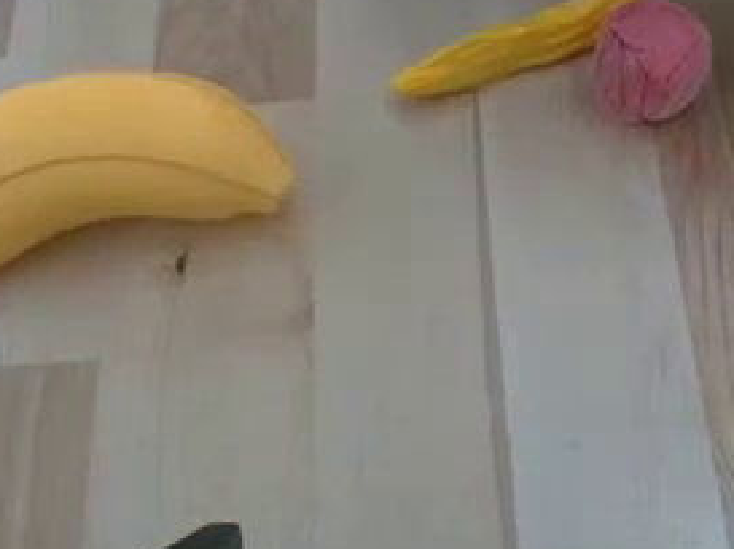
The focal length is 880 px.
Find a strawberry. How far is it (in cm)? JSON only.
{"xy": [651, 57], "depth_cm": 20.6}
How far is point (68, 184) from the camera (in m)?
0.201
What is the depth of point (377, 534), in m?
0.189
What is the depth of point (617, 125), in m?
0.224
